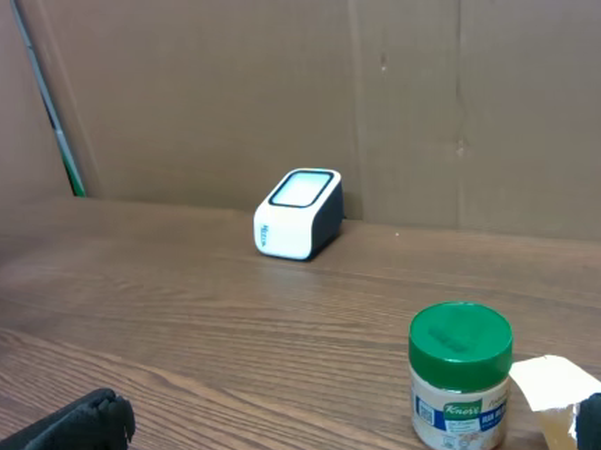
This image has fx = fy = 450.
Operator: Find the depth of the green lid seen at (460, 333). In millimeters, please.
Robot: Close to 286 mm.
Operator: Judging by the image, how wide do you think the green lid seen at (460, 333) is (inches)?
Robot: Maybe 2.4 in.
